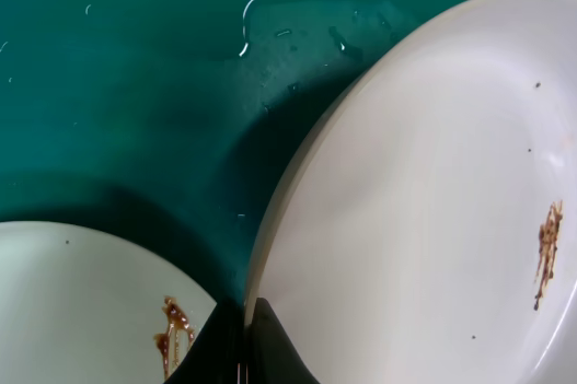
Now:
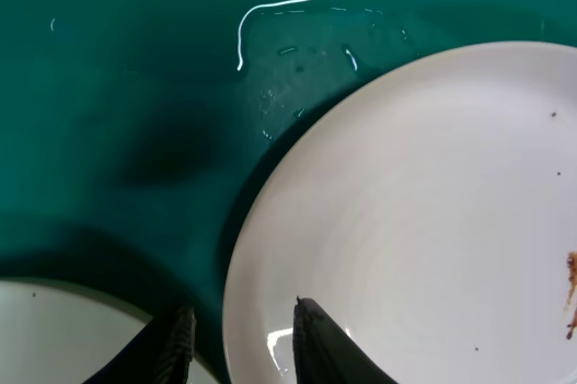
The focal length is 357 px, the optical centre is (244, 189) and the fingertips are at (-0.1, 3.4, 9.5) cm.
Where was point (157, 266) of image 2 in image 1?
[169, 216]
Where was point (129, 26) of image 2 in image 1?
[152, 12]
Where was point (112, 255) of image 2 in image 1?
[132, 208]
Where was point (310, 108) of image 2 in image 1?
[303, 82]
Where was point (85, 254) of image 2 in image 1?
[111, 207]
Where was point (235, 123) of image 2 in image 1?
[239, 94]
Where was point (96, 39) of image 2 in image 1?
[125, 23]
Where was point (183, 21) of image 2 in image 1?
[196, 8]
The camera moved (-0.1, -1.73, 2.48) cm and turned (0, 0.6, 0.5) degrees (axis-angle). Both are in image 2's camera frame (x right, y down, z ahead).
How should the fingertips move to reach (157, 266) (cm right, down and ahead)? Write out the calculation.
In image 1: (169, 216)
Lens distortion: small
Without the rotation = (169, 216) rotated by (0, -0.6, -0.5) degrees = (165, 217)
Disparity in y = 217 - 266 = -49 px
Pixels from centre = 217 - 189 = 28 px
Depth = (focal length × move down - pixels from centre × move ahead) / disparity = (357 × (-1.73) - 28 × 2.48) / (-49) = (-617.61 - 69.44) / (-49) = -687.05 / (-49) = 14.0 cm
Right of the camera = (x - centre x) × depth / focal length = (157 - 244) × 14.0 / 357 = -3.4 cm
Down from the camera = (y - centre y) × depth / focal length = (266 - 189) × 14.0 / 357 = 3.0 cm
From the fingertips = (right, down, depth) - fingertips = (-3.4, 3.0, 14.0) - (-0.1, 3.4, 9.5) = (-3.3, -0.4, 4.5) cm
Is that point where the fingertips would close? no
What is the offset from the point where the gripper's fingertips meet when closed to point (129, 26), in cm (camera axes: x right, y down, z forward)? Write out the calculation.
In image 1: (152, 12)
Lens distortion: small
Without the rotation = (152, 12) rotated by (0, -0.6, -0.5) degrees = (146, 12)
Disparity in x = 146 - 129 = 17 px
Pixels from centre = 146 - 244 = -98 px
Depth = (focal length × move right - pixels from centre × move ahead) / disparity = (357 × (-0.1) - (-98) × 2.48) / 17 = (-35.7 - (-243.04)) / 17 = 207.34 / 17 = 12.2 cm
Right of the camera = (x - centre x) × depth / focal length = (129 - 244) × 12.2 / 357 = -3.9 cm
Down from the camera = (y - centre y) × depth / focal length = (26 - 189) × 12.2 / 357 = -5.6 cm
From the fingertips = (right, down, depth) - fingertips = (-3.9, -5.6, 12.2) - (-0.1, 3.4, 9.5) = (-3.8, -9.0, 2.7) cm
Is that point where the fingertips would close? no
